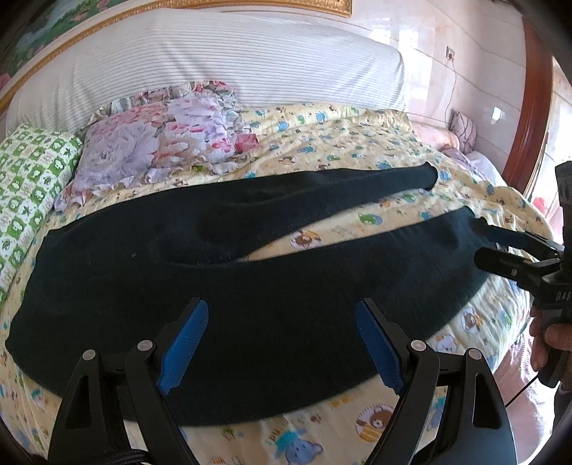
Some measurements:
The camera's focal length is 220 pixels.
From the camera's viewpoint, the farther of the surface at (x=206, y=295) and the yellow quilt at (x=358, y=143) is the yellow quilt at (x=358, y=143).
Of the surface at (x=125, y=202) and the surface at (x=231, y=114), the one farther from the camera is the surface at (x=231, y=114).
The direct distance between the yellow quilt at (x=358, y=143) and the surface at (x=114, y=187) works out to fifty-two centimetres.
